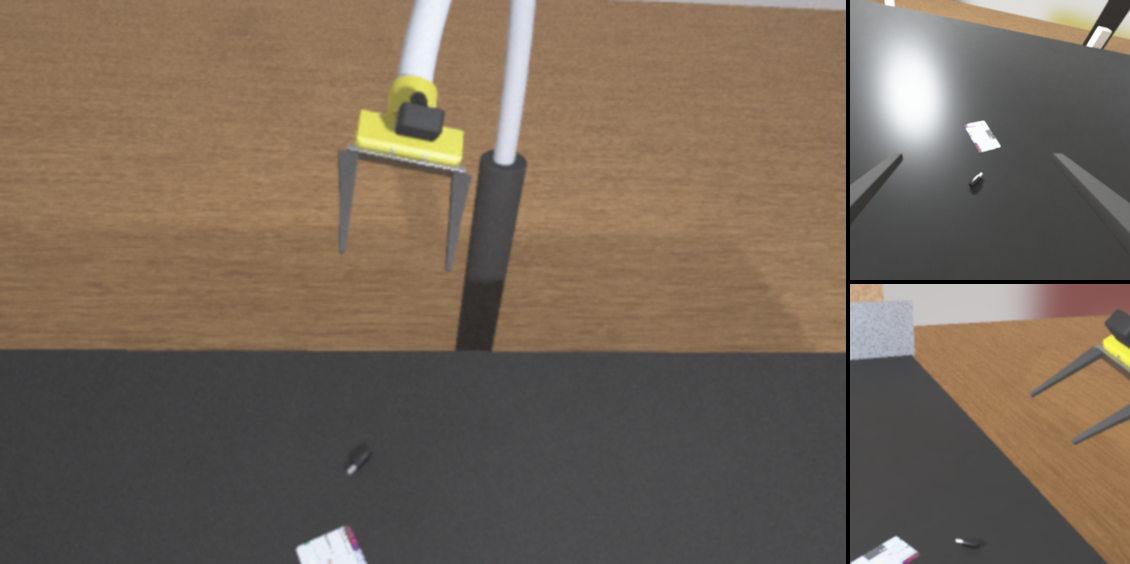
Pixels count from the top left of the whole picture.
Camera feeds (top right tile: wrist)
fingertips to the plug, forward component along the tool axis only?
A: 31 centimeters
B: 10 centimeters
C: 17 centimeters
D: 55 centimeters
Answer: C
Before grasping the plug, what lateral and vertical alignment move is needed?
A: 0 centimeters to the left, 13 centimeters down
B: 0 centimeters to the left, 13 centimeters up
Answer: A
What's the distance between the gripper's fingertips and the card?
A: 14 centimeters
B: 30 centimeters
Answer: B
